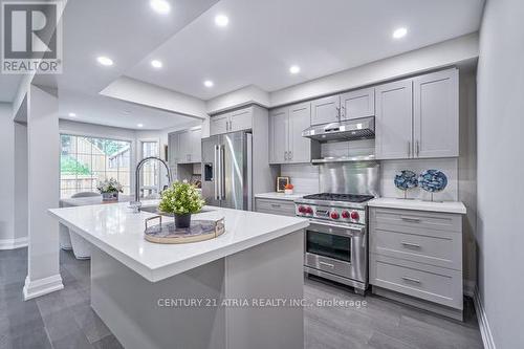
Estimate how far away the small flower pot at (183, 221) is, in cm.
126.5
